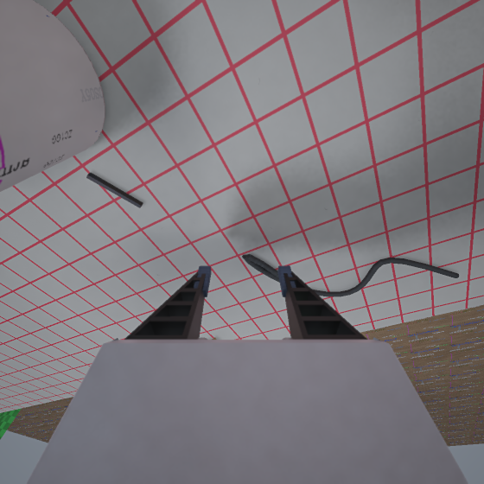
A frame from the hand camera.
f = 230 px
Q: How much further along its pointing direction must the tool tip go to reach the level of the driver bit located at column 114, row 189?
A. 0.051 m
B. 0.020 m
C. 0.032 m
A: C.
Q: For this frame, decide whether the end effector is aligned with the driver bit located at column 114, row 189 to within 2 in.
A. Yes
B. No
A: B.
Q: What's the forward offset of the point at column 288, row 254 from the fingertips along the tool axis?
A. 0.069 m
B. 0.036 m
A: B.
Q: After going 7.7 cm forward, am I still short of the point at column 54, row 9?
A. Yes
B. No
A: B.
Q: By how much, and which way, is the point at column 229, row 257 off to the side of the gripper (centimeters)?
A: Left: 1.3 cm
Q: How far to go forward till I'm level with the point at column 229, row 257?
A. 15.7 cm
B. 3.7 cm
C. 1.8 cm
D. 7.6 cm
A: B.
